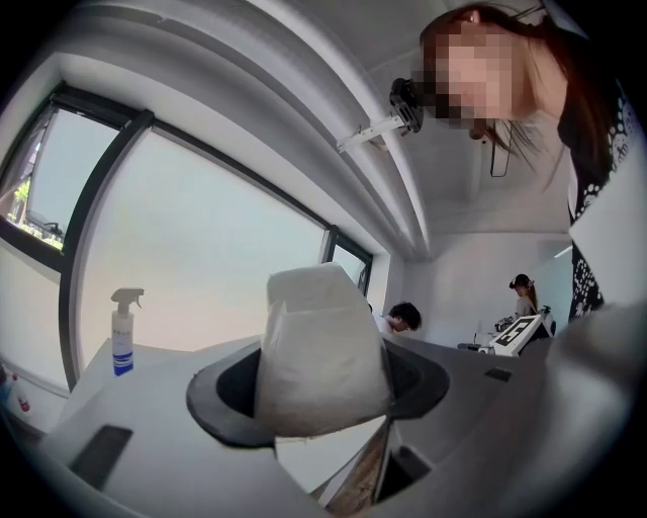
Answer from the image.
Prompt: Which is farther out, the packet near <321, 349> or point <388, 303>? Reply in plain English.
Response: Point <388, 303> is further away.

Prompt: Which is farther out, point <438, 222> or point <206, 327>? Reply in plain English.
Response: Point <438, 222> is further away.

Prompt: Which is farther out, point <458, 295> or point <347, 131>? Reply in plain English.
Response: Point <458, 295> is further away.

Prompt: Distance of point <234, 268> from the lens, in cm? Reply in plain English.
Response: Roughly 85.2cm.

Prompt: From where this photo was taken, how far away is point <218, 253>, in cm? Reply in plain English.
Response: 78.7cm from the camera.

